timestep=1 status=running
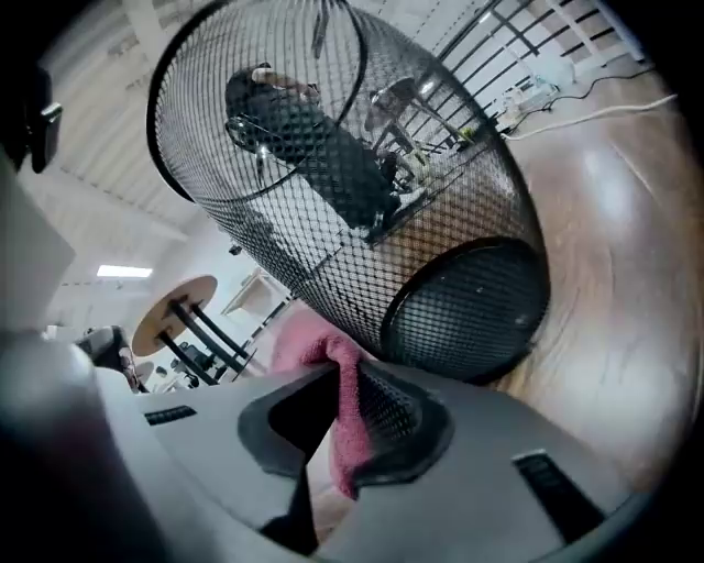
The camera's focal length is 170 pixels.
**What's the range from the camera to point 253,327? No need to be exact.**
~3.3 m

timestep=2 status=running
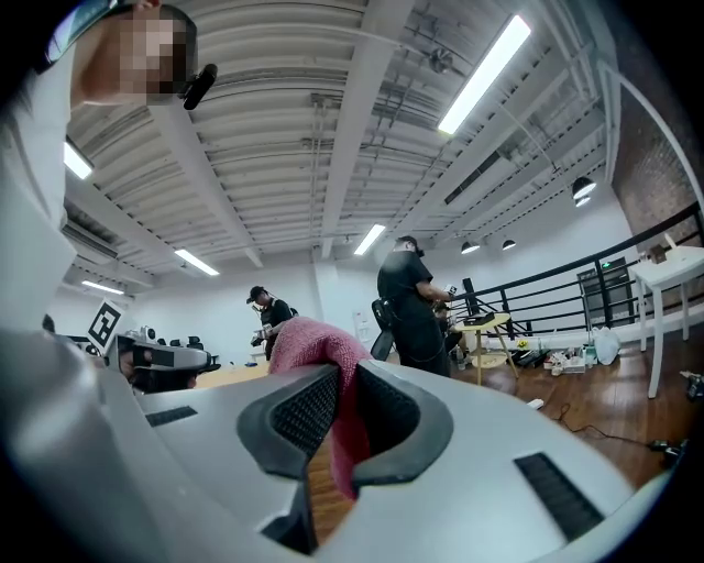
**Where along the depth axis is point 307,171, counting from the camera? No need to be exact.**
~2.0 m

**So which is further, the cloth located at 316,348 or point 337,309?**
Point 337,309

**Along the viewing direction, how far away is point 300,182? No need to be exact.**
~2.2 m

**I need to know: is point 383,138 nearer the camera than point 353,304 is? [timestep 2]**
Yes

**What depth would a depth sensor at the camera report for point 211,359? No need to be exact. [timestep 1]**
~2.9 m

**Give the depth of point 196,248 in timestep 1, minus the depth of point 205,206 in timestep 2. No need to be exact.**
1.0 m

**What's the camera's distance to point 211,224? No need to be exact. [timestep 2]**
~2.4 m

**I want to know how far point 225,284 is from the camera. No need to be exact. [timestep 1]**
~3.2 m

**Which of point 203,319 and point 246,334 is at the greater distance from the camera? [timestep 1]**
Point 246,334

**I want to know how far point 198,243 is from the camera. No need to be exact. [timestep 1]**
~3.0 m

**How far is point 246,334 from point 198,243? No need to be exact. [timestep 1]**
~2.4 m

